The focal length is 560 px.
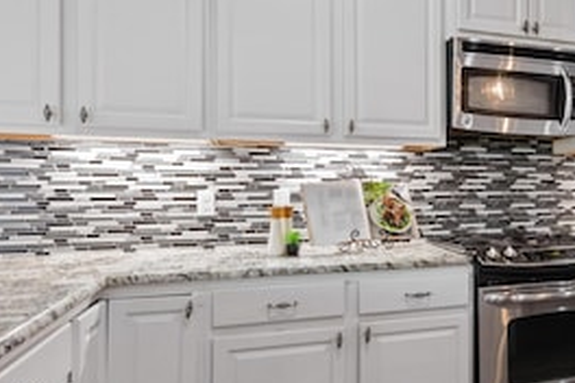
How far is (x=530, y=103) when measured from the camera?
8.44 feet

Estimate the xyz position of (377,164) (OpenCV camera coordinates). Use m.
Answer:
(0.47, -0.14, 2.82)

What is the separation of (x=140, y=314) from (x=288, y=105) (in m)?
0.99

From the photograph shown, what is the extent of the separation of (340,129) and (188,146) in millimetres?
691

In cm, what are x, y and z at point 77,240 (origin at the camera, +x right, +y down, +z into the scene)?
(-81, 20, 268)

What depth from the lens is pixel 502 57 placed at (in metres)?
2.53

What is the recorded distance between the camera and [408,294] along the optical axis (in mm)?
2223

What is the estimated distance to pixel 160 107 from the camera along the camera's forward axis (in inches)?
96.4

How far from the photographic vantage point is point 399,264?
7.20 feet

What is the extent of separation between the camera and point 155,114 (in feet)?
8.02

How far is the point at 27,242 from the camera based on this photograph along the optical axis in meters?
2.66

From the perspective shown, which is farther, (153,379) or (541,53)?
(541,53)

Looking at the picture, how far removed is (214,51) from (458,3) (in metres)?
1.10

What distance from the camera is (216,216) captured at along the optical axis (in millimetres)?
2746

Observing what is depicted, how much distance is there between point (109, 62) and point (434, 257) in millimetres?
1467

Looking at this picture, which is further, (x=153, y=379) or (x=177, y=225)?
(x=177, y=225)

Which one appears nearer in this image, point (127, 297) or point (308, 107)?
point (127, 297)

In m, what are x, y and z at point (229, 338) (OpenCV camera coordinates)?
(-0.17, 0.52, 2.15)

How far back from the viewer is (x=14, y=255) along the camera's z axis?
8.64ft

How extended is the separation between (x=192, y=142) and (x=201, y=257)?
1.74 ft

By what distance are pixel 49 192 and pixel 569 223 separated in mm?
2529
